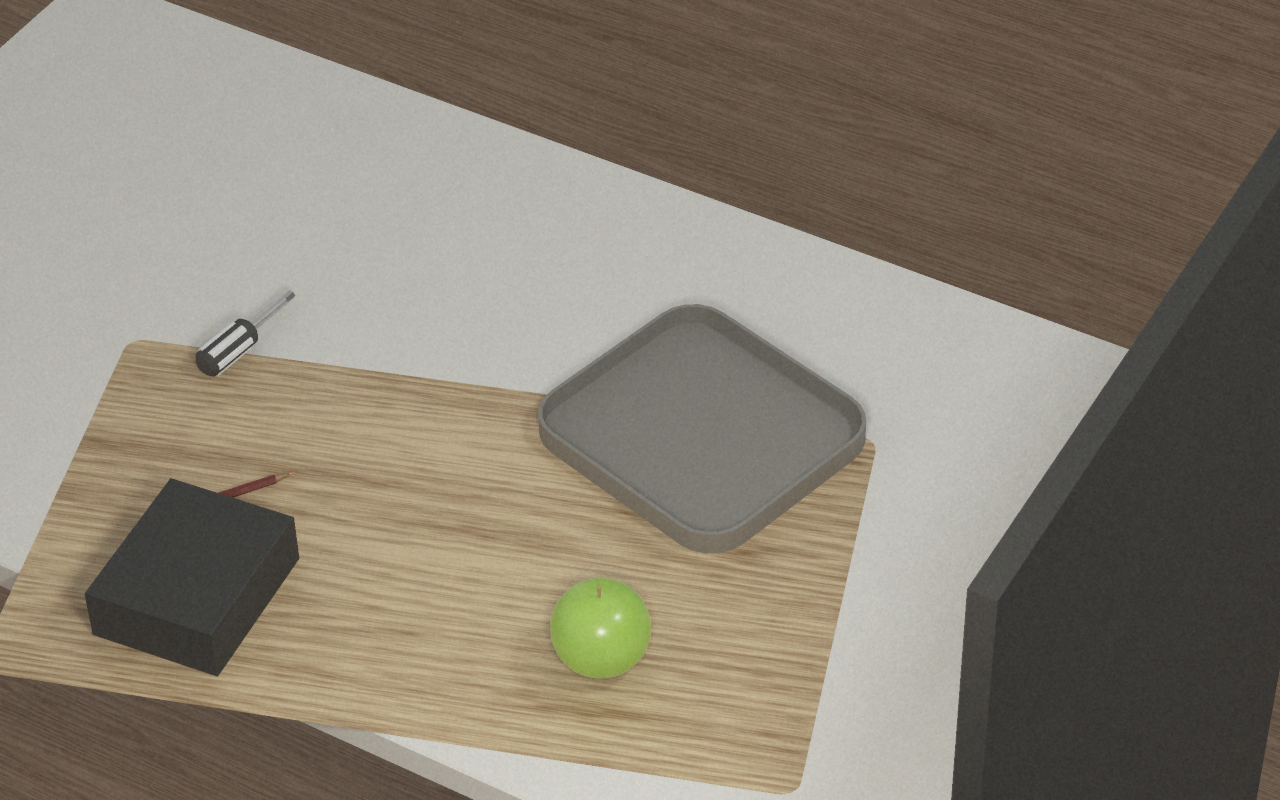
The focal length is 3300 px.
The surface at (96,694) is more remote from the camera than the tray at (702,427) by 2.3 ft.
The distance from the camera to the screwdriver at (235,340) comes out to 8.8 ft.
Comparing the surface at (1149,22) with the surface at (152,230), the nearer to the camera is the surface at (152,230).
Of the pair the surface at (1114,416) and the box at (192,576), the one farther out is the box at (192,576).
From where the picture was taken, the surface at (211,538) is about 8.2 ft away.
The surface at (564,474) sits 8.5 ft from the camera.
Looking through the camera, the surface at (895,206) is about 12.5 ft away.
